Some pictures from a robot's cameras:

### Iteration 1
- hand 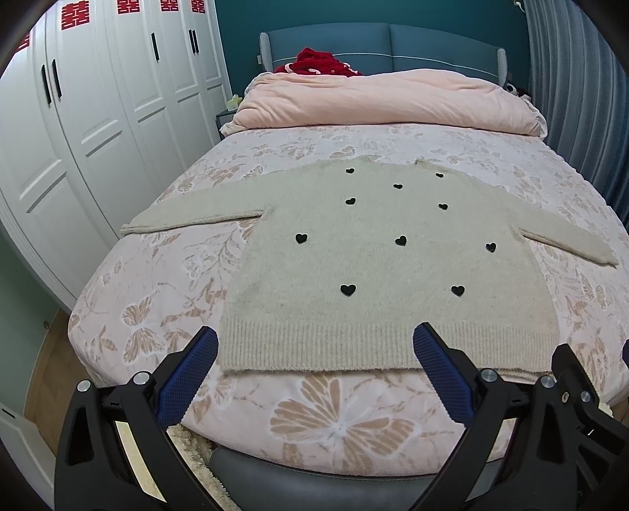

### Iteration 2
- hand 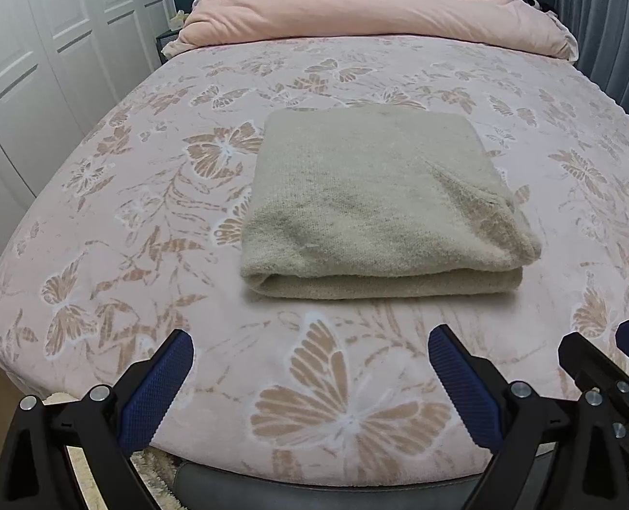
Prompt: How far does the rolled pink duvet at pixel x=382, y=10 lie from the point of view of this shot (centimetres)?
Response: 71.4 centimeters

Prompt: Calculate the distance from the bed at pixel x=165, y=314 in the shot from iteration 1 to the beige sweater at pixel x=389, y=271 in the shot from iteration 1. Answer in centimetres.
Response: 34.1 centimeters

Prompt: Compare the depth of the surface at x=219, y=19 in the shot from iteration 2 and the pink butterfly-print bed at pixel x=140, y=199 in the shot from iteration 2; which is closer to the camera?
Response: The pink butterfly-print bed at pixel x=140, y=199 in the shot from iteration 2

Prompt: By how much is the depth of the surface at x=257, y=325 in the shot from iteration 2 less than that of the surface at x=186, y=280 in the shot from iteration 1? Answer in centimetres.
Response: 12.6 centimeters

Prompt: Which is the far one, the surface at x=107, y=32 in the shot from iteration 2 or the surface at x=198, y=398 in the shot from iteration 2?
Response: The surface at x=107, y=32 in the shot from iteration 2

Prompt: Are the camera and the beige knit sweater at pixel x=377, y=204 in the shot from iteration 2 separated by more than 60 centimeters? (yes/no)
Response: No

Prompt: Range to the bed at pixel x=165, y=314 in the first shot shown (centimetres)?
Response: 31.3 centimeters

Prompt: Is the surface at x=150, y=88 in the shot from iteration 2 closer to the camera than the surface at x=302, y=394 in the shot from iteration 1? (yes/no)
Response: No

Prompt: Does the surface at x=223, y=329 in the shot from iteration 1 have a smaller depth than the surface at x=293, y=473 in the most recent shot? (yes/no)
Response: No

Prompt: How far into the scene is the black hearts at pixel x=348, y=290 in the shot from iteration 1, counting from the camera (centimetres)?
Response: 31.4 centimeters

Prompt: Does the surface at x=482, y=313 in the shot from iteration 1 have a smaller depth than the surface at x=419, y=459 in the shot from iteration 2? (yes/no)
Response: No

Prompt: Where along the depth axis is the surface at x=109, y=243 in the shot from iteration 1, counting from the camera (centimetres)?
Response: 89.5 centimeters

